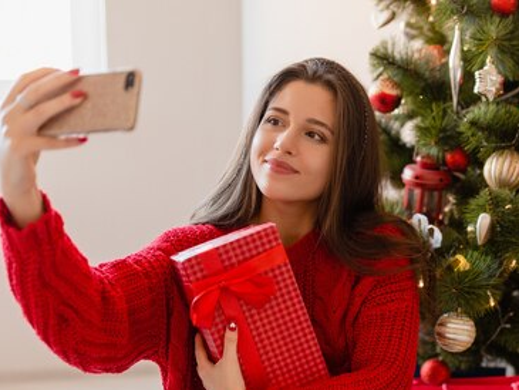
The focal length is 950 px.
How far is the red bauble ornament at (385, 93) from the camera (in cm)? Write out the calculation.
Endpoints: (385, 77), (385, 114)
True size ≈ 6.5 cm
Size in pixels = 114 - 77 = 37 px
Depth = focal length × true size / size in pixels = 950 × 6.5 / 37 = 166.9 cm
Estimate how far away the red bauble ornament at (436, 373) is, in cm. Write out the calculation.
Endpoints: (419, 372), (450, 372)
True size ≈ 5.0 cm
Size in pixels = 450 - 419 = 31 px
Depth = focal length × true size / size in pixels = 950 × 5.0 / 31 = 153.2 cm
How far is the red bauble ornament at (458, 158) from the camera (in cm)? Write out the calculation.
Endpoints: (458, 147), (458, 173)
True size ≈ 4.4 cm
Size in pixels = 173 - 147 = 26 px
Depth = focal length × true size / size in pixels = 950 × 4.4 / 26 = 160.8 cm
